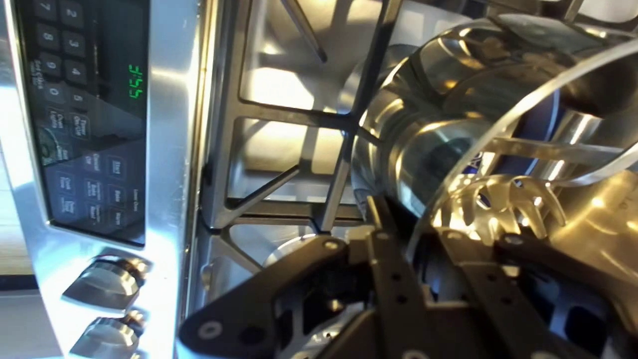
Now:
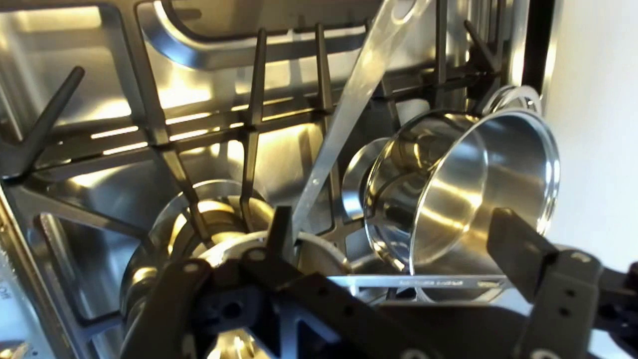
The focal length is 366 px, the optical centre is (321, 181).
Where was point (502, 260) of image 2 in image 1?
on the gripper
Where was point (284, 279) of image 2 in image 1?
on the gripper
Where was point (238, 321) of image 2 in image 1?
on the gripper
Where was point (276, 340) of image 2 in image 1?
on the gripper
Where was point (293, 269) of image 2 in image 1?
on the gripper
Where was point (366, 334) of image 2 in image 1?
on the gripper
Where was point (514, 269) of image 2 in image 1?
on the gripper
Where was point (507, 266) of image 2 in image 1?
on the gripper
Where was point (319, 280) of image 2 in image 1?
on the gripper
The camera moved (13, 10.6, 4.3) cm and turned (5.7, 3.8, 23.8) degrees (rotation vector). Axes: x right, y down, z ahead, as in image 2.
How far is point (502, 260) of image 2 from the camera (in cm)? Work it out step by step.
Match in image 1: it moves with the camera, so can't triangulate
Depth by eye ≈ 14.8 cm
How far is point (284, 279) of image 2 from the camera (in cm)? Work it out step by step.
Match in image 1: it moves with the camera, so can't triangulate
Depth by eye ≈ 10.0 cm
